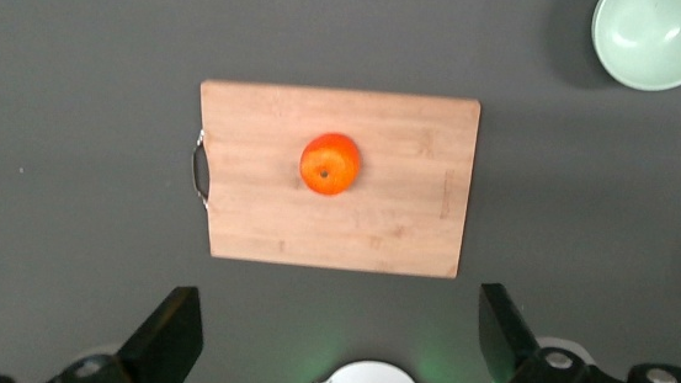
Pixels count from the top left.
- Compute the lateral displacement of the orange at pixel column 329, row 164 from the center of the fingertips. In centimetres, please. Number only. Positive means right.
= -3.7
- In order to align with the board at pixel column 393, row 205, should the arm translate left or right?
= right
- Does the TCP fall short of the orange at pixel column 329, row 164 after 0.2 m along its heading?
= Yes
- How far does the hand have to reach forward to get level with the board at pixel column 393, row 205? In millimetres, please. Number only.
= 428
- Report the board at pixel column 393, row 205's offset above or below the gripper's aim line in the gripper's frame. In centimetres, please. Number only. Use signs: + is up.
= -6.2
